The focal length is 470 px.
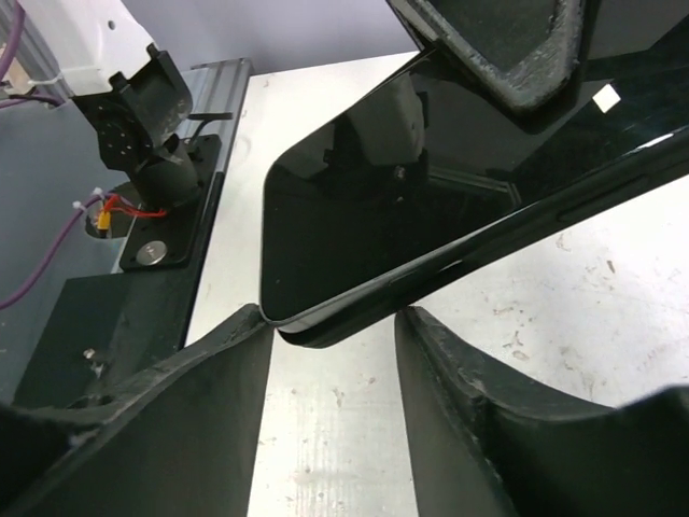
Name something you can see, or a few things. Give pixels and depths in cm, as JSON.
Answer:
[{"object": "glossy phone", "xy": [374, 215], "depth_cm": 12.3}]

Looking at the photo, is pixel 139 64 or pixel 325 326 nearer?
pixel 325 326

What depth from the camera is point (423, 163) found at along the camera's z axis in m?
0.12

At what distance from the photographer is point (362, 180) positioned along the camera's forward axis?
133 mm

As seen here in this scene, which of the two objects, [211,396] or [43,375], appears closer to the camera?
[211,396]

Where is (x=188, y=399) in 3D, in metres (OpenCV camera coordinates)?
(-0.025, 0.023, 0.076)

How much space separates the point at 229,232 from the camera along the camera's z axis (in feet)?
1.51

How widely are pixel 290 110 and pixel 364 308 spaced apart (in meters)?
0.51

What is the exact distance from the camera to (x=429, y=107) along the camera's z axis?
0.421 feet

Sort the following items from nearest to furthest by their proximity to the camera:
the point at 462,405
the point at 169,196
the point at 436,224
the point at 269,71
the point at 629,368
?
the point at 462,405, the point at 436,224, the point at 629,368, the point at 169,196, the point at 269,71

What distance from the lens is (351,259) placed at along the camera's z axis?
0.12m

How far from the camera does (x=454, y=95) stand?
124 mm

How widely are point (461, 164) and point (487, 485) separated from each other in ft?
0.24

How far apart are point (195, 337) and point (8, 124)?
0.55 m

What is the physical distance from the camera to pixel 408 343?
130 mm

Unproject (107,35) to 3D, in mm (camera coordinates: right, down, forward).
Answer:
(-183, -172, 355)

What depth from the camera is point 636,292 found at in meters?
0.35

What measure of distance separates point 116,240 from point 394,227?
0.43 metres
